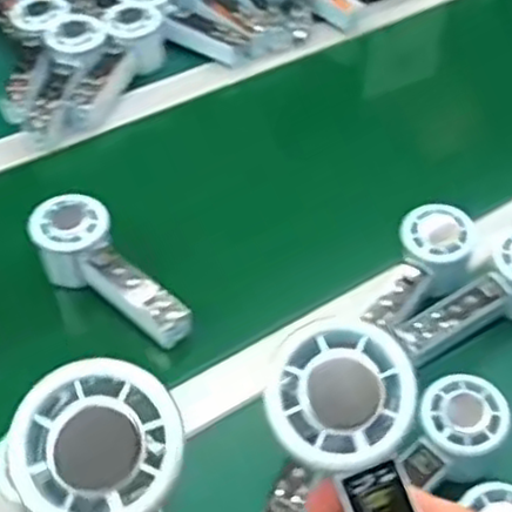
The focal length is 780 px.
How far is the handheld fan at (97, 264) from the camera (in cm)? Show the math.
Endpoints: (45, 201), (166, 350)
Real span ≈ 15.3 cm
Span in the image = sqrt((166 - 45)^2 + (350 - 201)^2) = 192 px
Distance from the camera = focal length * real span / span in the image = 780 * 15.3 / 192 = 62.2 cm
